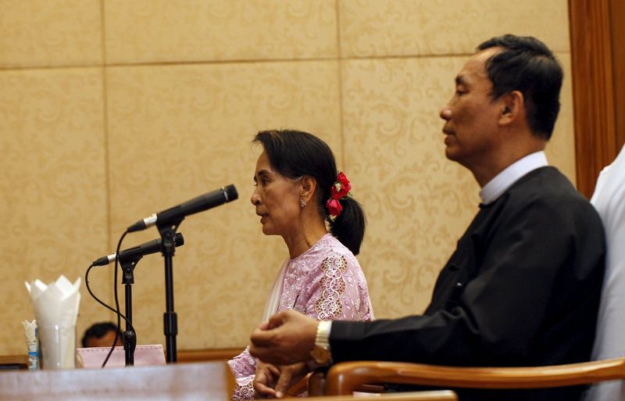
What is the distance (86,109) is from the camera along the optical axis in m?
8.73

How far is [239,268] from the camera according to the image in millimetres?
8687

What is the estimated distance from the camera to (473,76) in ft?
15.2

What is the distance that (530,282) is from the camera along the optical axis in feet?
12.9

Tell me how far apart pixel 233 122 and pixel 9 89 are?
3.48 feet

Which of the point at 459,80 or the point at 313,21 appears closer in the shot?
the point at 459,80

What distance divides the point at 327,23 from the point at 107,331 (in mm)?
1828

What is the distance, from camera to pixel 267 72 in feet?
28.8

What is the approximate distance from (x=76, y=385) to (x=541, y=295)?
1.07 m

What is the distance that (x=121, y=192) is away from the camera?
8.69m

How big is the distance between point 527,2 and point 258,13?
131 centimetres

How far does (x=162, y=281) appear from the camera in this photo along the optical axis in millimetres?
8625

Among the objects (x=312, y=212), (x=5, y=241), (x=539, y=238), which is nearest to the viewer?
(x=539, y=238)

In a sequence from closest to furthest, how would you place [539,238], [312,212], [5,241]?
[539,238]
[312,212]
[5,241]

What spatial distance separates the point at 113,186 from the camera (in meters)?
8.70

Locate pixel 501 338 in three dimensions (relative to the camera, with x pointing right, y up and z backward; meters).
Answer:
(0.40, -0.29, -3.87)

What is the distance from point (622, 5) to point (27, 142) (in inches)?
114

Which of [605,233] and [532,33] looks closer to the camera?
[605,233]

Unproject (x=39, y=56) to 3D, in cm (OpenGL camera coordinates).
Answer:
(-129, 68, -873)

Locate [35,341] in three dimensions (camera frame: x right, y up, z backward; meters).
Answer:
(-0.85, -0.43, -5.68)

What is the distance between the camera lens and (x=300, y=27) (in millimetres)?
8789

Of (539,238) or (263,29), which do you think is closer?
(539,238)

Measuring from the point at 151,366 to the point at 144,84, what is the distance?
5385 mm
